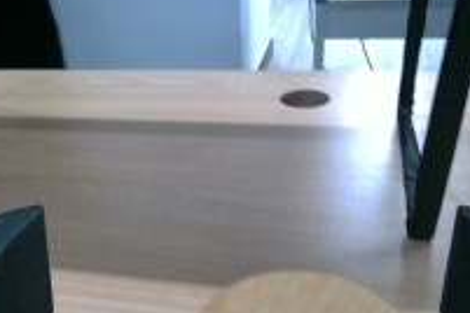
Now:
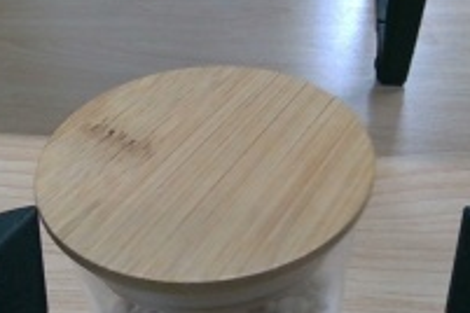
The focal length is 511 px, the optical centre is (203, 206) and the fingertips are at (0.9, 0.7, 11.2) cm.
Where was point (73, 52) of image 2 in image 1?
[142, 193]
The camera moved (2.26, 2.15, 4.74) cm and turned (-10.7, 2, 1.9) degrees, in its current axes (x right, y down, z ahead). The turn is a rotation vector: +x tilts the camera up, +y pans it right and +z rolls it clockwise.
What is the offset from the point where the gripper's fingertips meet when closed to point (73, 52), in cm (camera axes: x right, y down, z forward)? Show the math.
Same point in image 1: (142, 193)
Lens distortion: small
Without the rotation = (142, 193) rotated by (10.7, -2, -1.9) degrees = (120, 98)
Parallax in x = 120 - 73 = 47 px
Pixels from centre = 120 - 203 = -83 px
Depth = (focal length * move right - pixels from centre * move ahead) / parallax = (511 * 2.26 - (-83) * 4.74) / 47 = (1154.86 - (-393.42)) / 47 = 1548.28 / 47 = 32.9 cm
Right of the camera = (x - centre x) * depth / focal length = (73 - 203) * 32.9 / 511 = -8.4 cm
Down from the camera = (y - centre y) * depth / focal length = (52 - 206) * 32.9 / 511 = -9.9 cm
Offset = (right, down, depth) - fingertips = (-8.4, -9.9, 32.9) - (0.9, 0.7, 11.2) = (-9.3, -10.6, 21.7) cm
Between the fingers? no
